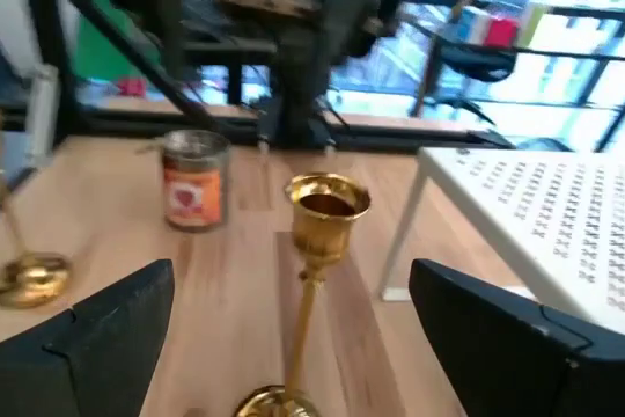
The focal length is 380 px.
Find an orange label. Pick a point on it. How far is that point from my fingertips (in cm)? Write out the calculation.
Where the fingertips would meet: pixel (300, 272), depth ≈ 10.9 cm
Orange label: pixel (191, 187), depth ≈ 38.7 cm
Forward = object depth − fingertip depth = 38.7 − 10.9 = 27.8 cm
Right of the fingertips ≈ -8.6 cm
Down from the fingertips ≈ -4.1 cm
Total distance = √(forward² + right² + down²) = √(27.8² + (-8.6)² + (-4.1)²) = 29.4 cm
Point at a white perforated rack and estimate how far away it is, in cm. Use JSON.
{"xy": [541, 198], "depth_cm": 22.8}
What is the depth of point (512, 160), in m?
0.271
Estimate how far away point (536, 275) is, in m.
0.173
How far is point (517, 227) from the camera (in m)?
0.200
